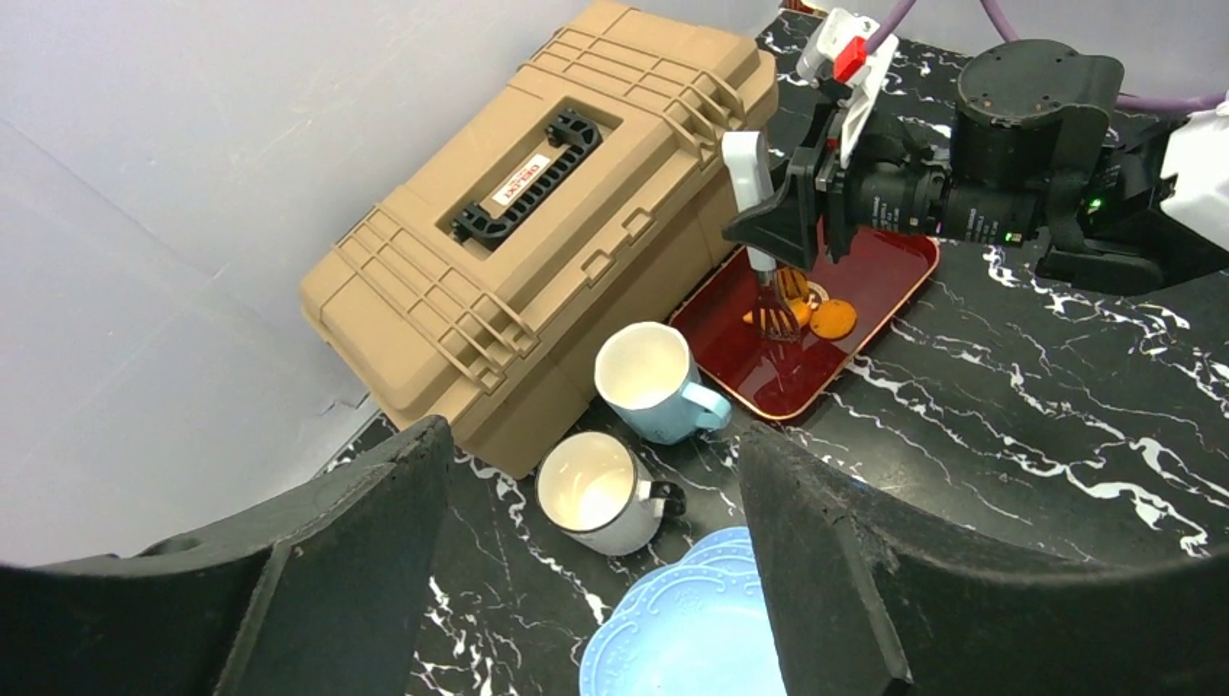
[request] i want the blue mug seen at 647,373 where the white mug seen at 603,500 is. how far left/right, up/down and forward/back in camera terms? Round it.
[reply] 1 in left, 4 in down, 1 in back
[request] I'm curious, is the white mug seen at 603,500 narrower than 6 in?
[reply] yes
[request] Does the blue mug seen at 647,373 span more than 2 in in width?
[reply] yes
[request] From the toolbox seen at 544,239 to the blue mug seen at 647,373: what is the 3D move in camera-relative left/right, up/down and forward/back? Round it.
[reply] 3 in right, 4 in down, 2 in forward
